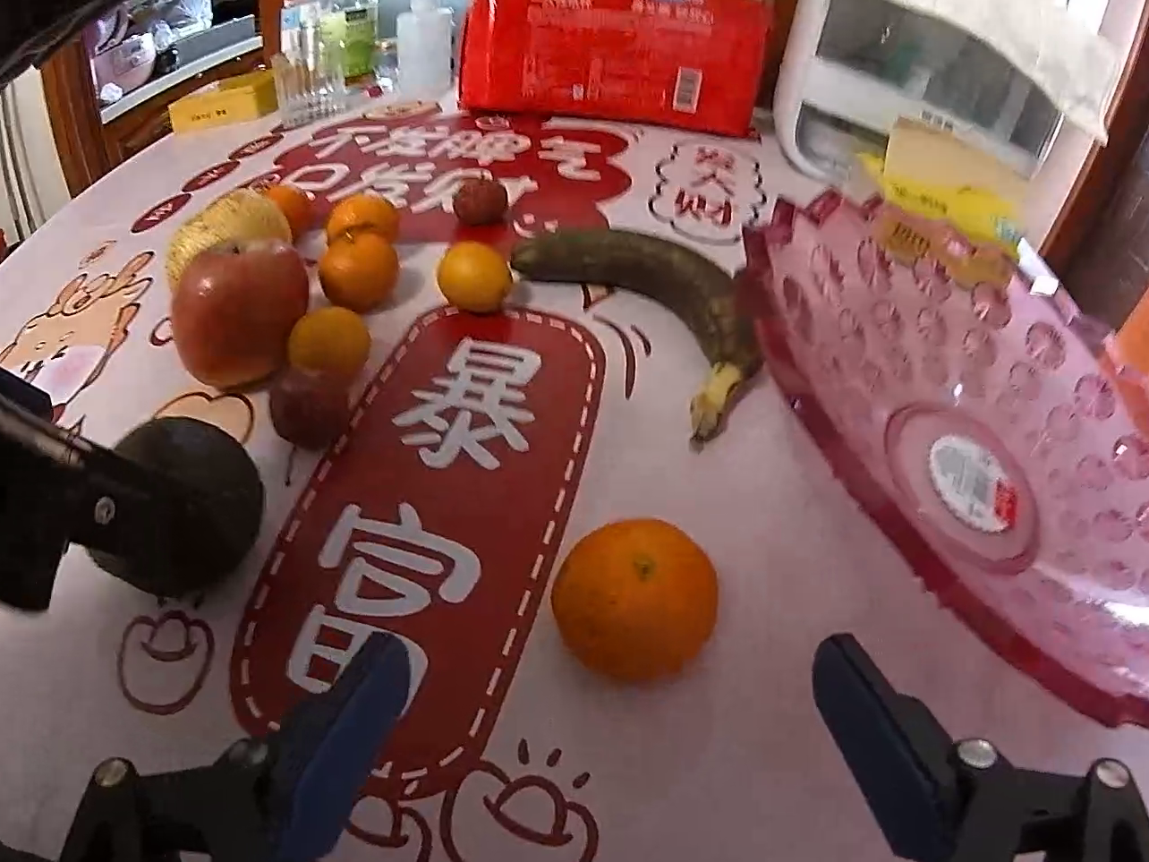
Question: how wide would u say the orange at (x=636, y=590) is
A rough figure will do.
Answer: My estimate is 4 cm.

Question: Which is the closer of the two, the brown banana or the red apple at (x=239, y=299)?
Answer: The red apple is in front.

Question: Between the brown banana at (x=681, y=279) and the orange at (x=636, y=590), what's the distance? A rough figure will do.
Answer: About 16 cm apart.

